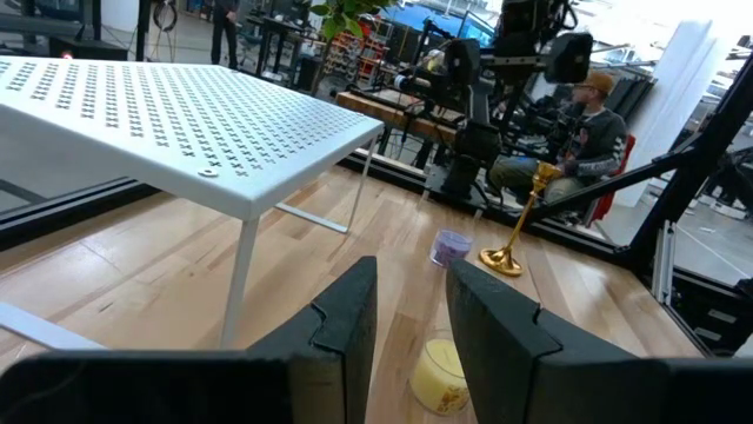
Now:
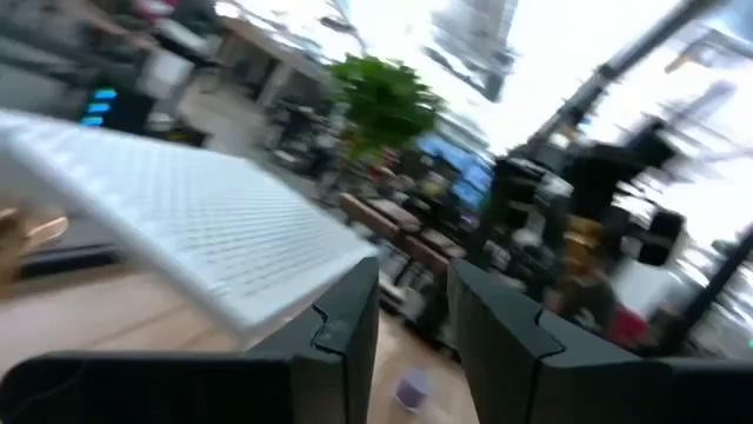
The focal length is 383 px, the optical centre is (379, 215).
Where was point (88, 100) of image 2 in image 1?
hidden
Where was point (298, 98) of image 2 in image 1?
[263, 7]
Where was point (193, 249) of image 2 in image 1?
[172, 142]
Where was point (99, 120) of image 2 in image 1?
hidden
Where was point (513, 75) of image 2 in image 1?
out of view
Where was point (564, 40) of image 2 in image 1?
out of view
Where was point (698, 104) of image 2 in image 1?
out of view
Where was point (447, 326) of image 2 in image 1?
[473, 189]
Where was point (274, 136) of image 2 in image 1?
[253, 58]
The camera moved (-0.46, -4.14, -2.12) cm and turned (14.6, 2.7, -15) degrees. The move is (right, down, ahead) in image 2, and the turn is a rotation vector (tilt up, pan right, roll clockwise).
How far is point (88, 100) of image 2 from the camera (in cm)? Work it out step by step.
In image 1: hidden, so can't triangulate
Depth by eye ≈ 292.9 cm
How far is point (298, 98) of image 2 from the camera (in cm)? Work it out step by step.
In image 1: (263, 7)
Lens distortion: small
Without the rotation = (263, 7) rotated by (-14.6, -2.7, 15) degrees = (297, 96)
Disparity in y = 96 - 98 = -2 px, too small to triangulate
Depth by eye ≈ 455.2 cm
